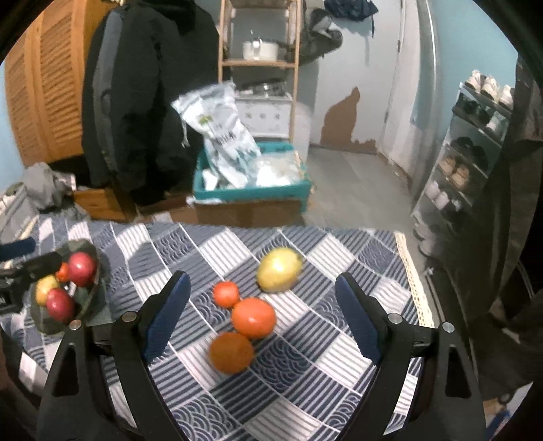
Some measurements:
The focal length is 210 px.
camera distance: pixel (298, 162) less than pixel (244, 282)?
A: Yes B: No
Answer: B
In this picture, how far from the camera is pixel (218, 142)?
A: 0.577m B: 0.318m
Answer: A
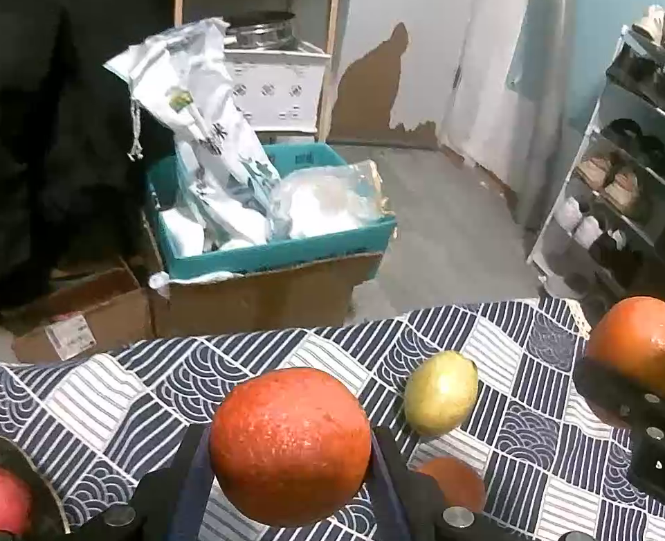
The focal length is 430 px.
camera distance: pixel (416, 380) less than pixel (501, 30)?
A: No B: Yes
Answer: B
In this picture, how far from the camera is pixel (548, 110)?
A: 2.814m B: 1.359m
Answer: B
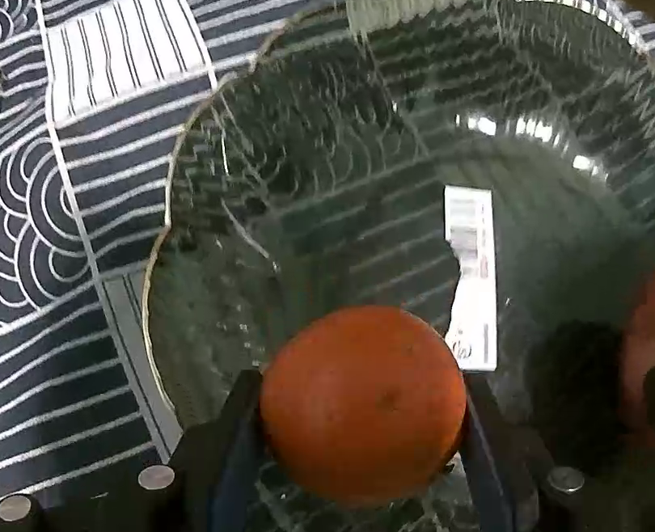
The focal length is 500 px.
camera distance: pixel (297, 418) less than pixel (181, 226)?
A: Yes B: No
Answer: A
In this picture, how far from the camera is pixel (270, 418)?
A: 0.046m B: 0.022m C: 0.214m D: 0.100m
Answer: D
